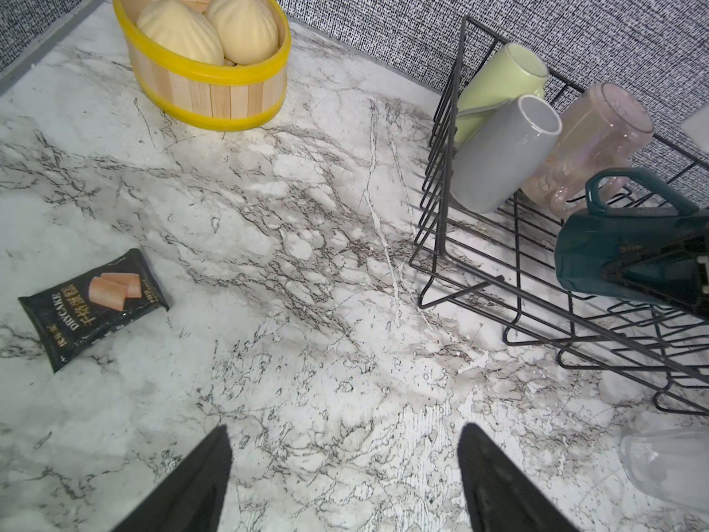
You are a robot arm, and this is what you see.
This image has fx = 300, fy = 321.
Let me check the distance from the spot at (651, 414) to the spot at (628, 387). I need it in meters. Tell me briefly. approx 0.040 m
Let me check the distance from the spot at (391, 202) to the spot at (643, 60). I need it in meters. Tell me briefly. approx 0.443 m
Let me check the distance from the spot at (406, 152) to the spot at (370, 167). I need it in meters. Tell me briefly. approx 0.066 m
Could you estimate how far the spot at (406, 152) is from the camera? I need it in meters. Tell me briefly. Roughly 0.403 m from the viewpoint.
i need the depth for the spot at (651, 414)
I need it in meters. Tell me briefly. About 0.376 m.
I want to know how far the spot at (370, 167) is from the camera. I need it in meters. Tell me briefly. 0.369 m or so.
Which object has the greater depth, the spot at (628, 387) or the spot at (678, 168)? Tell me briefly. Looks like the spot at (678, 168).
